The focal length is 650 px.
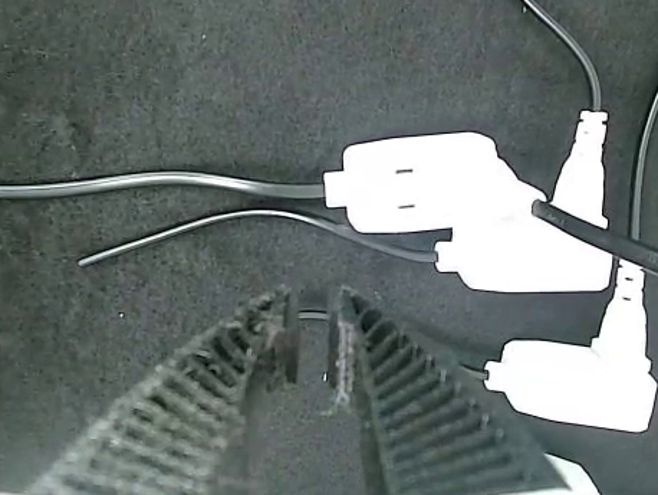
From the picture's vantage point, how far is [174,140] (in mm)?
236

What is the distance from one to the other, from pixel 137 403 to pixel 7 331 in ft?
0.592

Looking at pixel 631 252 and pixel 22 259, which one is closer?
pixel 631 252

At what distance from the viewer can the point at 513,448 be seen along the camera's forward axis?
9.1 cm

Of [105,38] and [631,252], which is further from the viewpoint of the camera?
[105,38]

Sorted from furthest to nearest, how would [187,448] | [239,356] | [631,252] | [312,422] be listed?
1. [312,422]
2. [631,252]
3. [239,356]
4. [187,448]

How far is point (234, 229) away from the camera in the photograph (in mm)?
244

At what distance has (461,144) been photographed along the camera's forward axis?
0.726ft

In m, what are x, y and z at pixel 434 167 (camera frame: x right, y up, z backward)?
(0.036, 0.027, -0.218)

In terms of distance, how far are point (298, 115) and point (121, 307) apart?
9.9 centimetres

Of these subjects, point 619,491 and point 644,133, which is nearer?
point 644,133

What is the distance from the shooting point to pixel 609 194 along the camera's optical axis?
0.245 metres

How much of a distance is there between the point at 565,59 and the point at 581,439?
159 millimetres

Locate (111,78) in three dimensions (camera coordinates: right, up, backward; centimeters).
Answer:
(-7.6, 5.9, -23.0)

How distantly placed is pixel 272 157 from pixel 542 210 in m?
0.103

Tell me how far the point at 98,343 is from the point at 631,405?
20.4 cm

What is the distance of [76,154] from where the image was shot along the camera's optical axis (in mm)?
237

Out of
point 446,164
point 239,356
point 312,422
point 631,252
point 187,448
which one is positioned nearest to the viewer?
point 187,448

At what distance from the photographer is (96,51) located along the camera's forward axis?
22.8 cm

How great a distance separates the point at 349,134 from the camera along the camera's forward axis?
23.6cm

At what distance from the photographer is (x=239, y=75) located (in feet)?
0.755

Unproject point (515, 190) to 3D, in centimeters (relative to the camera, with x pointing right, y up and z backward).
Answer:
(5.8, 1.8, -19.8)

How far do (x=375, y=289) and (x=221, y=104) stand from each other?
90 mm
